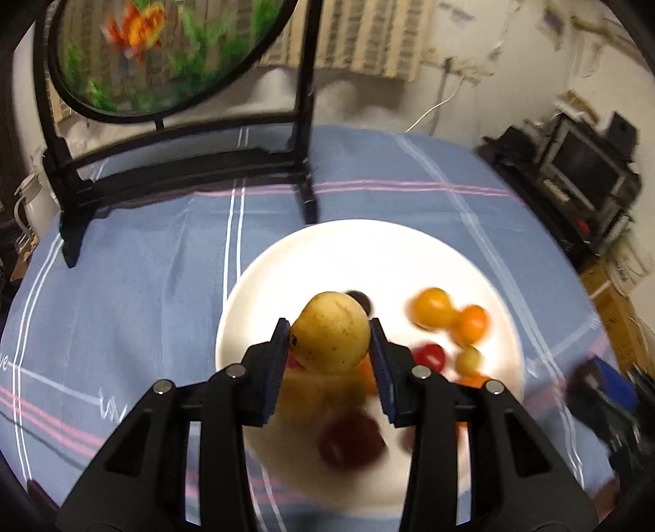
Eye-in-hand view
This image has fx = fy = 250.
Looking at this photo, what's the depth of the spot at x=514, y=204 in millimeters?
373 millimetres

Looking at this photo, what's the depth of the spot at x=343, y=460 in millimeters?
109 millimetres

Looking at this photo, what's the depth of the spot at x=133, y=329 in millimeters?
170 millimetres

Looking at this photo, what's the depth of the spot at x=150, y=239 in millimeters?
234 millimetres

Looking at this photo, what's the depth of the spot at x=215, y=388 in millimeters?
64 millimetres

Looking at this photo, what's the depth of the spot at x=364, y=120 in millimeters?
893 millimetres

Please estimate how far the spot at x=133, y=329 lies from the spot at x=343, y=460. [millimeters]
200 millimetres

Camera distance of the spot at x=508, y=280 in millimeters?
254 millimetres

